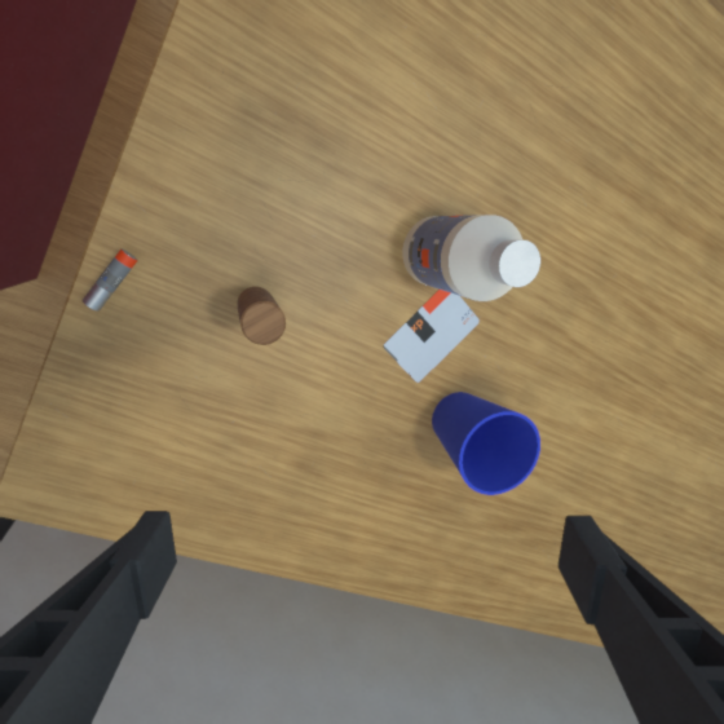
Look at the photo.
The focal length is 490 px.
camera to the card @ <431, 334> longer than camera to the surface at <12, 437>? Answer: No
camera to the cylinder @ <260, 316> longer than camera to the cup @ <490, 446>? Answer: No
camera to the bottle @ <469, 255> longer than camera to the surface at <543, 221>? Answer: No
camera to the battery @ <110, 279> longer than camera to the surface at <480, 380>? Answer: No
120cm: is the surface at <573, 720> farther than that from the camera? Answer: No
